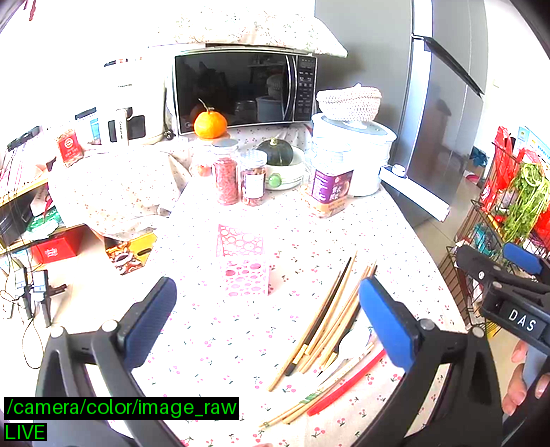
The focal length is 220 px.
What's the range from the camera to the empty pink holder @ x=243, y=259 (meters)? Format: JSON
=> {"answer_m": 0.256}
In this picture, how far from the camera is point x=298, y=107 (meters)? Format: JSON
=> {"answer_m": 0.641}
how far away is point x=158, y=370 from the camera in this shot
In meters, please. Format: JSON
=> {"answer_m": 0.210}
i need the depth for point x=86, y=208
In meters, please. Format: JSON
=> {"answer_m": 0.501}
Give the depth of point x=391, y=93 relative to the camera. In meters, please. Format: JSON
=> {"answer_m": 0.530}
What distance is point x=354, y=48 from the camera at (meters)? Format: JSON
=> {"answer_m": 0.570}
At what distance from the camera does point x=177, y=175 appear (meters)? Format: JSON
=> {"answer_m": 0.619}
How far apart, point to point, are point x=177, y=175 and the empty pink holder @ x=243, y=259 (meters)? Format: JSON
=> {"answer_m": 0.490}
